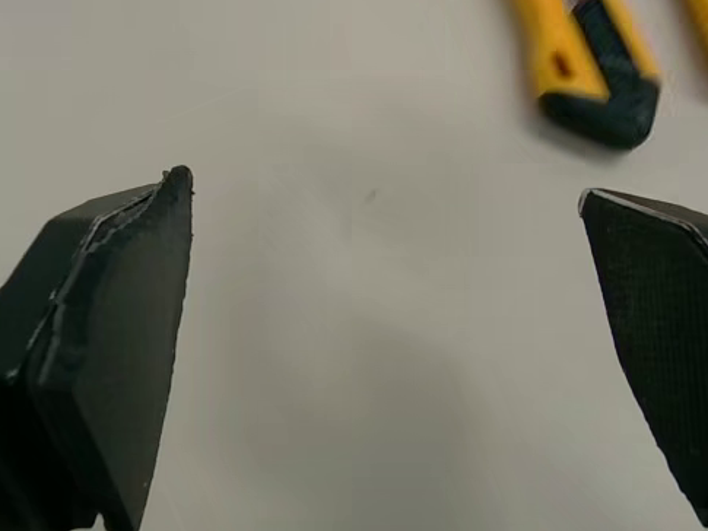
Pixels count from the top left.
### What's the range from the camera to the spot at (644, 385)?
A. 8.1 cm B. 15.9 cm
A.

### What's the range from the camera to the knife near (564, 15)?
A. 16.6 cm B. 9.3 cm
A.

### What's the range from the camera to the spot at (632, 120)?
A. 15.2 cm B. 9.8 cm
A.

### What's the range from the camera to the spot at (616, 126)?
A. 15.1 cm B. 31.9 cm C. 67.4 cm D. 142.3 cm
A.

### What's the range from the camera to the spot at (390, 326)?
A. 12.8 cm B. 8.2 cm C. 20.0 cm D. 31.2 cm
A.

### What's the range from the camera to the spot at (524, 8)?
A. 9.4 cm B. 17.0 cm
B.

